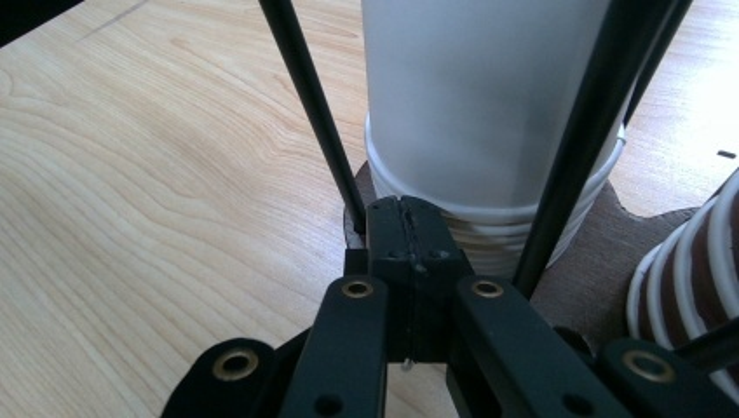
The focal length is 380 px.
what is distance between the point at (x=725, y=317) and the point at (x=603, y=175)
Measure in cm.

3.5

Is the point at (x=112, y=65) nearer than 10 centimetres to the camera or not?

No

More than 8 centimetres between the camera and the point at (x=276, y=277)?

Yes

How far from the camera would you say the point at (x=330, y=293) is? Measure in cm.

6.8

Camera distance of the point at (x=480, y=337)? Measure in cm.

6.0

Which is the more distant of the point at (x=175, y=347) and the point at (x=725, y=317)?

point at (x=175, y=347)

